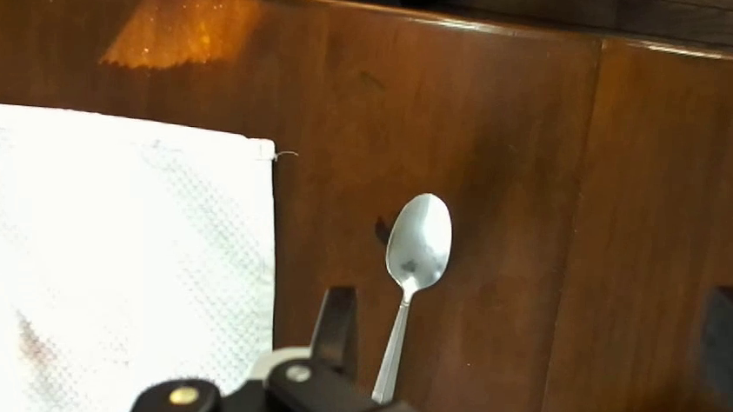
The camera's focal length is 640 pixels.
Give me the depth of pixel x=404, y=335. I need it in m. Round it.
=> 0.36
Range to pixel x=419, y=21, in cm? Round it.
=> 34
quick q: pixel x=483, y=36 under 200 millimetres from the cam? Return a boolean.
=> false
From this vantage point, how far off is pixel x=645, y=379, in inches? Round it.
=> 14
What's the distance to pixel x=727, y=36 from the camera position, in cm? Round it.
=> 113
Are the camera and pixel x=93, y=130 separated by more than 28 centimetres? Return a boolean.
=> true
